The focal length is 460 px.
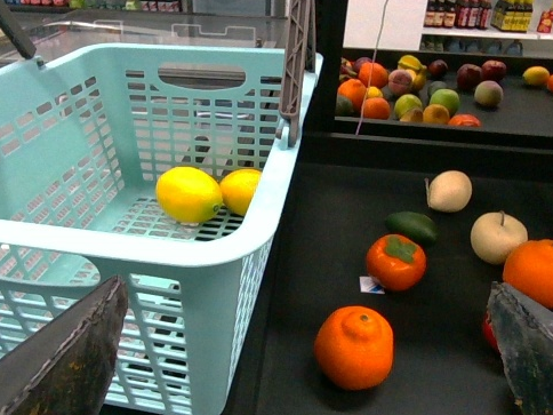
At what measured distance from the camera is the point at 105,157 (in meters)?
0.553

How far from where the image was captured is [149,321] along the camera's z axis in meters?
0.253

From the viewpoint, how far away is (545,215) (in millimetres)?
887

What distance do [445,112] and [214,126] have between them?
842 mm

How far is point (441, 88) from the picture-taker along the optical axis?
1392mm

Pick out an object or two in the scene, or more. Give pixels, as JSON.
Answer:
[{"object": "light teal basket", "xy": [39, 252]}]

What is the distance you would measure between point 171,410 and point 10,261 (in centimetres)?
20.6

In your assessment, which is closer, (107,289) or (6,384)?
(6,384)

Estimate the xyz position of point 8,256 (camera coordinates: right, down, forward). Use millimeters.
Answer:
(-240, 44, 400)

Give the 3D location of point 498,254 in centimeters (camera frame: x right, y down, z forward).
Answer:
(35.4, 7.4, 73.1)

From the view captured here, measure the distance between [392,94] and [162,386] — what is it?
1.317 m

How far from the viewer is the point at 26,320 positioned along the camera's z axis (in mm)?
277

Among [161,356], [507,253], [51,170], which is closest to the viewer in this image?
[161,356]

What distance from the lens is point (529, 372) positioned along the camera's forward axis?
8.9 centimetres

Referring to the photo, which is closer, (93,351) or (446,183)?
(93,351)

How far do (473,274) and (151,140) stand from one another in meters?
0.531

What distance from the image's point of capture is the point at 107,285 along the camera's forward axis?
9.2 cm

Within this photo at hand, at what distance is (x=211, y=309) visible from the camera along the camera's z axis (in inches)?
9.46
